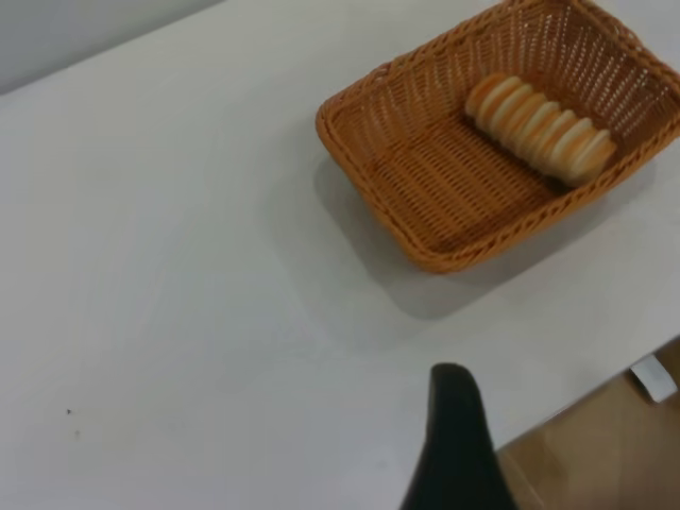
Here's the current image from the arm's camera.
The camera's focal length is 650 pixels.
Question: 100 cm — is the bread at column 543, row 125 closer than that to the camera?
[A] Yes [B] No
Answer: [A] Yes

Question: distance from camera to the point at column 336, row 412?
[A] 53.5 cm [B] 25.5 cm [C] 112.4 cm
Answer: [A] 53.5 cm

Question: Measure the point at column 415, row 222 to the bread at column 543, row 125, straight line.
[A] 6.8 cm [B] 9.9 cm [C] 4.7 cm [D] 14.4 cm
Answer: [D] 14.4 cm

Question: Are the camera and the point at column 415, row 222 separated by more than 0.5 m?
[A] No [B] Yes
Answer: [B] Yes

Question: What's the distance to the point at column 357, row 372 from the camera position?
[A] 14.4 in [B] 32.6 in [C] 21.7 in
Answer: [C] 21.7 in

